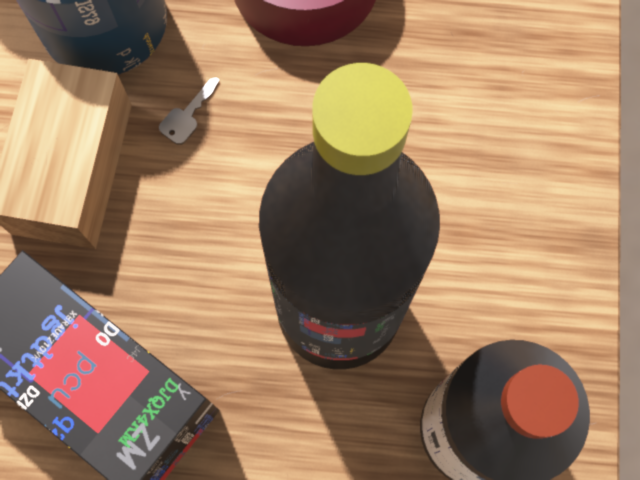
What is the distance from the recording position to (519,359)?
426mm

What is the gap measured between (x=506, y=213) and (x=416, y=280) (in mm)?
220

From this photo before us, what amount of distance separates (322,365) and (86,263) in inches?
6.28

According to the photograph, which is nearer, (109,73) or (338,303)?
(338,303)

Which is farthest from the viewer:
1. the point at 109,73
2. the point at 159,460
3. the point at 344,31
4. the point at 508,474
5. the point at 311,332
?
the point at 344,31

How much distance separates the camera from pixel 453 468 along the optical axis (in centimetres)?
48.5

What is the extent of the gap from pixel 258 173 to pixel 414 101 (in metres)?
0.112

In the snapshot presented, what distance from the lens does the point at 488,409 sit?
0.414 metres

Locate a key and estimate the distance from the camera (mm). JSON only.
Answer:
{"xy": [185, 118], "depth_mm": 597}

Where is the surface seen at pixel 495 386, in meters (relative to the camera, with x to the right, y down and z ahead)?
(0.078, 0.065, 0.415)

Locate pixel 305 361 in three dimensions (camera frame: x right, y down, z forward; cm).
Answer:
(-0.9, 7.3, 55.9)

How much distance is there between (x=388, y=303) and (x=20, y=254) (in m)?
0.226

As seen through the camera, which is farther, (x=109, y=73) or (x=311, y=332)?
(x=109, y=73)

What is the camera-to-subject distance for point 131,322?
22.25 inches

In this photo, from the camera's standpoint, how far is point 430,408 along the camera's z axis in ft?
1.653

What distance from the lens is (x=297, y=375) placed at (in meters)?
0.557

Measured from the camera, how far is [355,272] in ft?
1.179

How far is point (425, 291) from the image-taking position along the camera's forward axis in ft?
1.873
